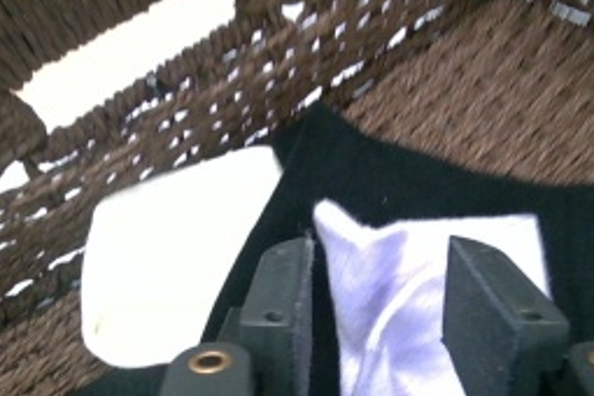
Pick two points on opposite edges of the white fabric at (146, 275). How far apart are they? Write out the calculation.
True size ≈ 8.2 cm
Edges: (105, 359), (203, 163)
Size in the image = √((203 - 105)² + (359 - 163)²) = 219 px
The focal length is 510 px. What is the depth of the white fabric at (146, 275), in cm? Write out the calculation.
Depth = focal length · true size / size in the image = 510 · 8.2 / 219 = 19.1 cm
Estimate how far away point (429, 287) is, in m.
0.139
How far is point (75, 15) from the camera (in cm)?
14.5
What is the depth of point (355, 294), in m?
0.139
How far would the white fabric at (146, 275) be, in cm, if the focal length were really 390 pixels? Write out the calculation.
Depth = focal length · true size / size in the image = 390 · 8.2 / 219 = 14.6 cm
